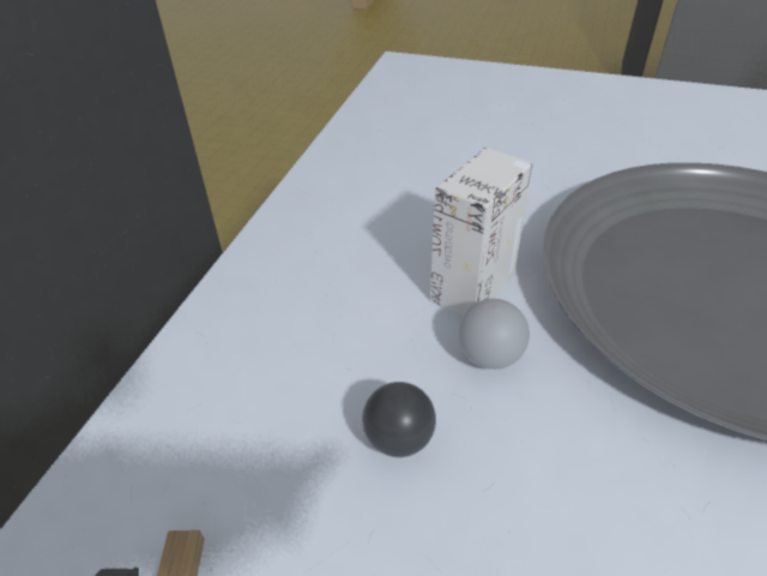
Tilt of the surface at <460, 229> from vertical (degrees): 0
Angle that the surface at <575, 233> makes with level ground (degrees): 30
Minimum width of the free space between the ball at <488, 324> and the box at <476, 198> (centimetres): 1.0
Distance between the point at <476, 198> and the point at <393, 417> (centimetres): 13.2
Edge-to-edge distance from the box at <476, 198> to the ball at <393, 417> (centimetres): 8.4
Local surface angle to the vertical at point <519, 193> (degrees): 0
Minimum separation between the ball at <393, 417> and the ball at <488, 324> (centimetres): 4.2
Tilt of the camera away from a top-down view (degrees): 47
